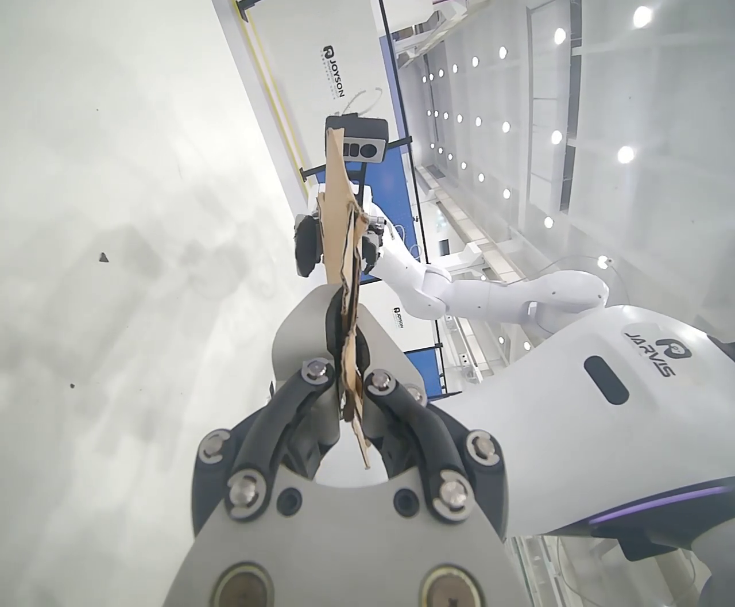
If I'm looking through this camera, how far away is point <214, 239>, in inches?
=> I'd estimate 14.1 inches.
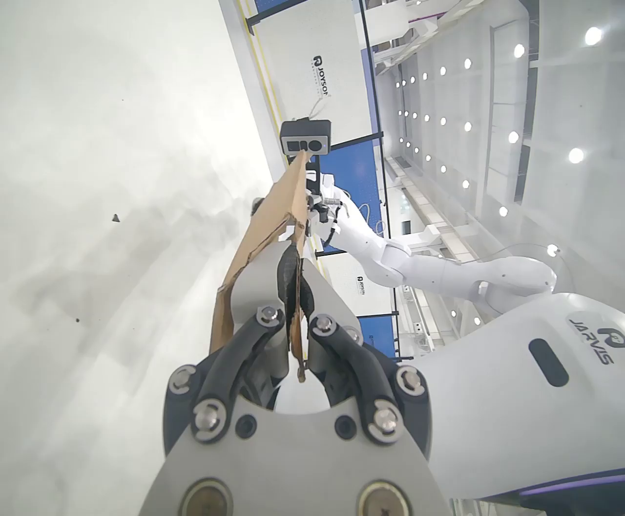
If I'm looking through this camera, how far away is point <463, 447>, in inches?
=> I'd estimate 11.4 inches.
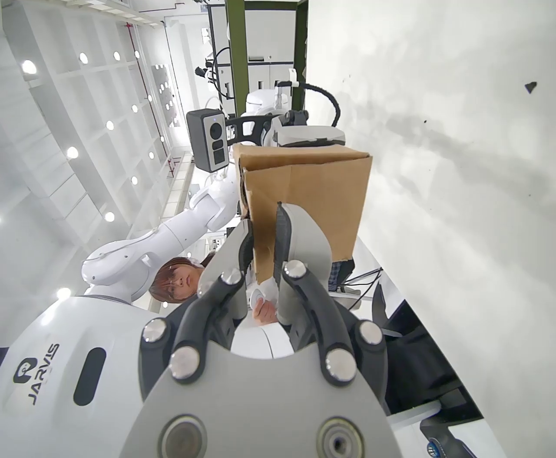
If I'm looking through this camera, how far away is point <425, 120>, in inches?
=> I'd estimate 8.5 inches.
